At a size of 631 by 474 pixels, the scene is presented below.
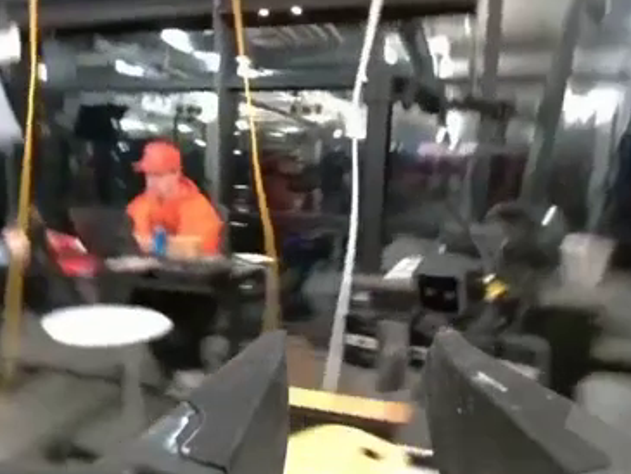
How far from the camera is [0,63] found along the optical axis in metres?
3.32

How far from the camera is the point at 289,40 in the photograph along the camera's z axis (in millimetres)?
3056

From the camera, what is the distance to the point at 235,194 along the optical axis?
3.22m

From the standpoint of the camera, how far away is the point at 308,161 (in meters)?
3.13

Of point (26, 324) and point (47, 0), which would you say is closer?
point (26, 324)

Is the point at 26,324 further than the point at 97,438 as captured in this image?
Yes

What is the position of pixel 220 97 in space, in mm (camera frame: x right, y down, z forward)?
(-538, -781, 3167)

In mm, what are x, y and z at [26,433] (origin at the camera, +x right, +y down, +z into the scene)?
(-1328, 902, 2466)

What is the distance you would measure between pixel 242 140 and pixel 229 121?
13.4 centimetres

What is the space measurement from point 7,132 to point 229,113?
141.3 cm

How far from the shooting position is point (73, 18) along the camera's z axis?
10.533ft

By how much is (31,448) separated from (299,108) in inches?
84.15

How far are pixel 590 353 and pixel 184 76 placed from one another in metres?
2.81

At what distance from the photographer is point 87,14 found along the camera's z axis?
319.4 cm

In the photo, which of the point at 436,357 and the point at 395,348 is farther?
the point at 395,348

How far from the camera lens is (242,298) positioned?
7.943 ft

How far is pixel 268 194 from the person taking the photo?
318.4 cm

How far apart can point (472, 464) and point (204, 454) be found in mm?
40

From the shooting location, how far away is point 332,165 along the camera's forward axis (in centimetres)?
311.1

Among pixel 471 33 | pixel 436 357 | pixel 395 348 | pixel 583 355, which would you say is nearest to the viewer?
pixel 436 357

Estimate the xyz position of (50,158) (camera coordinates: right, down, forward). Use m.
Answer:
(-1.630, -0.484, 3.391)

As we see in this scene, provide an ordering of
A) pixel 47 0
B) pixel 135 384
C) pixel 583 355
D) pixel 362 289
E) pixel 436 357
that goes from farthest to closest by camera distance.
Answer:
pixel 47 0, pixel 135 384, pixel 362 289, pixel 583 355, pixel 436 357

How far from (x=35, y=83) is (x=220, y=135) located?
1.20 meters
